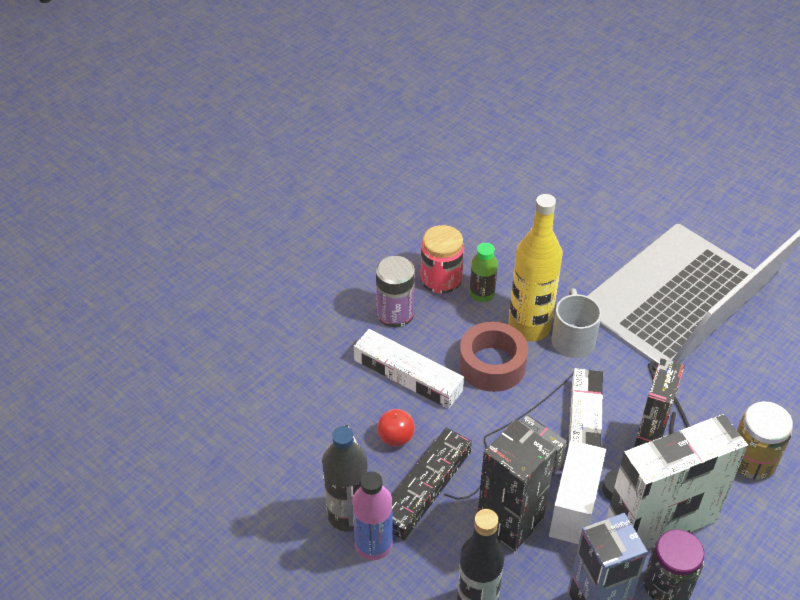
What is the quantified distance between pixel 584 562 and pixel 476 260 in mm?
617

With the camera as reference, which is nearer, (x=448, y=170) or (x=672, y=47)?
(x=448, y=170)

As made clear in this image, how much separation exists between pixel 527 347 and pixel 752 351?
40.2 cm

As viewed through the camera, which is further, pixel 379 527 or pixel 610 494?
pixel 610 494

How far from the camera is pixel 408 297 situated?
75.38 inches

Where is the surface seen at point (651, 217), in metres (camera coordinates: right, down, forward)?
(0.488, -0.160, 2.153)

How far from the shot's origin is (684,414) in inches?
72.09

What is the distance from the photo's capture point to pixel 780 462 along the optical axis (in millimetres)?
1776

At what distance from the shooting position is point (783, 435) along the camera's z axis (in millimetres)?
1675

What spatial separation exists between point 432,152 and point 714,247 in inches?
23.48

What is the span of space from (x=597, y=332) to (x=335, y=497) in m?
0.56

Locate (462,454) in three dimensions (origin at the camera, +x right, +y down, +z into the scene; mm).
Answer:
(99, 244, 1752)

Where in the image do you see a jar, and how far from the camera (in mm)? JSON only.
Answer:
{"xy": [764, 439], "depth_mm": 1676}

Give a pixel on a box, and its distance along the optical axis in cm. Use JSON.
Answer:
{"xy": [427, 481], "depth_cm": 171.2}

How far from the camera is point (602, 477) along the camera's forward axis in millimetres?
1757

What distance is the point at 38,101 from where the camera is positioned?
239.4 centimetres

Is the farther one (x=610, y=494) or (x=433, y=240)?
(x=433, y=240)

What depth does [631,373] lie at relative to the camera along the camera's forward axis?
1.90 m

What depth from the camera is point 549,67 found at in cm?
247.4
